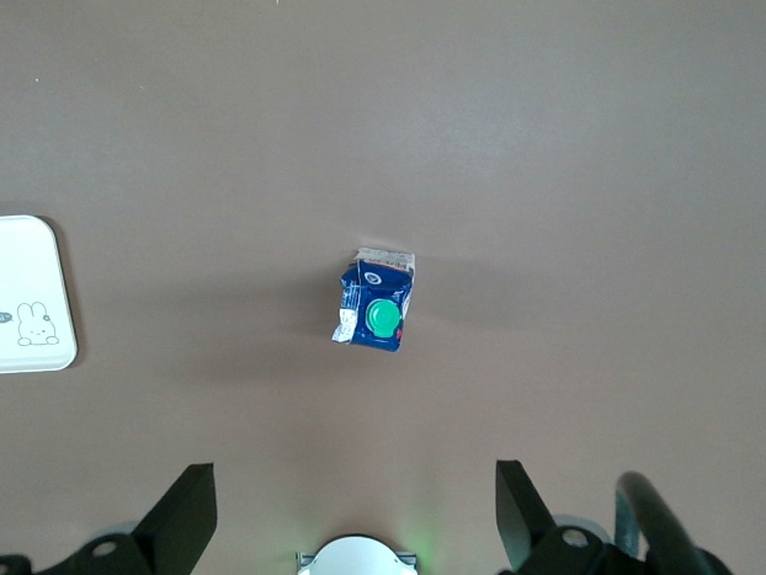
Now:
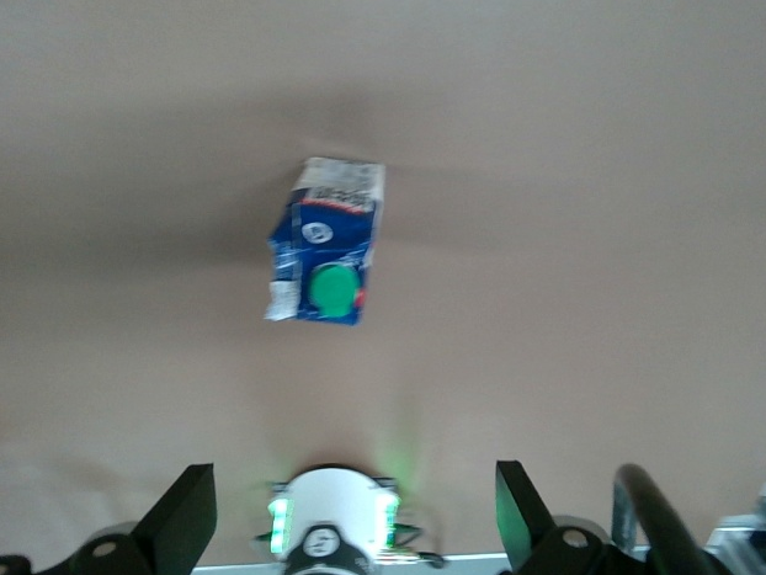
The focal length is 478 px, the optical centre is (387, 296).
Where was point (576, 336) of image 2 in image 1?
[579, 406]
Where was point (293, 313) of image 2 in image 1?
[351, 335]
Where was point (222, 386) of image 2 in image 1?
[267, 444]
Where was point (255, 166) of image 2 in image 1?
[318, 254]
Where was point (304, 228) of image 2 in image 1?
[364, 274]
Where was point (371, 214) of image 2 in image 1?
[410, 273]
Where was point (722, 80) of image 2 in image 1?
[665, 198]
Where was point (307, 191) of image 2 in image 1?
[363, 259]
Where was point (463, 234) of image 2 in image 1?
[478, 311]
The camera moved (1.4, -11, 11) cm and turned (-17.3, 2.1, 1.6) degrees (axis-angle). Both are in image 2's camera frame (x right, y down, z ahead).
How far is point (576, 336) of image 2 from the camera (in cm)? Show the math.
Match in image 1: (579, 406)
Lens distortion: small
With the camera's turn undone = (579, 406) rotated by (17.3, -2.1, -1.6) degrees = (556, 254)
Disparity in y = 254 - 336 = -82 px
Pixels from centre = 254 - 296 = -42 px
Depth = (focal length × move down - pixels from centre × move ahead) / disparity = (478 × (-11) - (-42) × 11) / (-82) = (-5258 - (-462)) / (-82) = -4796 / (-82) = 58.5 cm
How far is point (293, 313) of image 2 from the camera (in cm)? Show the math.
Match in image 1: (351, 335)
Lens distortion: small
With the camera's turn undone = (351, 335) rotated by (17.3, -2.1, -1.6) degrees = (331, 190)
Disparity in y = 190 - 313 = -123 px
Pixels from centre = 190 - 296 = -106 px
Depth = (focal length × move down - pixels from centre × move ahead) / disparity = (478 × (-11) - (-106) × 11) / (-123) = (-5258 - (-1166)) / (-123) = -4092 / (-123) = 33.3 cm
